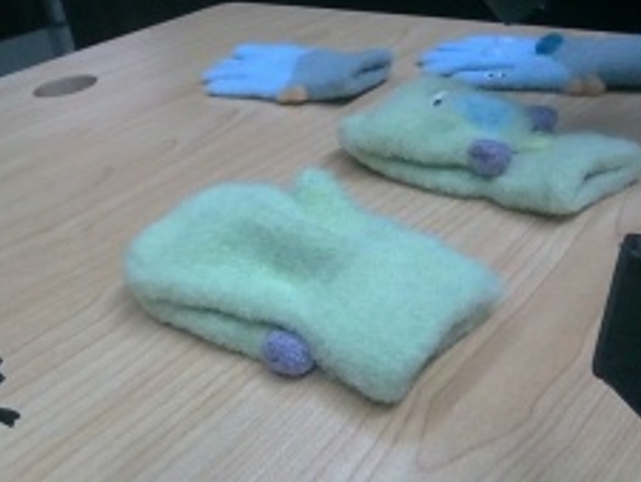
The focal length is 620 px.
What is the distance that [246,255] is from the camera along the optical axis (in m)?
0.20

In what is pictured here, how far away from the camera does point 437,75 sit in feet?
1.27

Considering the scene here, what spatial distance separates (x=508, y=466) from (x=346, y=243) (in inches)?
3.18

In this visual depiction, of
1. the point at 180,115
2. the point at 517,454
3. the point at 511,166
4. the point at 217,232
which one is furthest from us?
the point at 180,115

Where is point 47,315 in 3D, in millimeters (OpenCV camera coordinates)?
(-100, 27, 215)

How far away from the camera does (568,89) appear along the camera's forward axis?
0.35 m

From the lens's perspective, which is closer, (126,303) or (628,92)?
(126,303)

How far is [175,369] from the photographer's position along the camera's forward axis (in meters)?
0.19

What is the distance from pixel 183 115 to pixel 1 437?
0.25 meters

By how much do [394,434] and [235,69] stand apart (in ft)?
1.02

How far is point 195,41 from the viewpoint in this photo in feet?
1.73

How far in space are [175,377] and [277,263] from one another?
48 millimetres

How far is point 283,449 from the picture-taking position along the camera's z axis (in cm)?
16.3

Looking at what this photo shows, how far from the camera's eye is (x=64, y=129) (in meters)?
0.38

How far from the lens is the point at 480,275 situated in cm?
19.5

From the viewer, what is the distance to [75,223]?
27.0 centimetres

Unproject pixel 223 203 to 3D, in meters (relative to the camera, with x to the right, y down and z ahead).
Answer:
(-0.035, -0.013, 0.217)

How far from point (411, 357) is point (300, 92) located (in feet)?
0.78

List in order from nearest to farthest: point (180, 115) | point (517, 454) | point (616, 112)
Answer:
point (517, 454) → point (616, 112) → point (180, 115)

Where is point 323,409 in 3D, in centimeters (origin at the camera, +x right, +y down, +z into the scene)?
(0.0, 4.7, 17.5)

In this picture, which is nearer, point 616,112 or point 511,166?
point 511,166

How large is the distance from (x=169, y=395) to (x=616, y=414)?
120mm
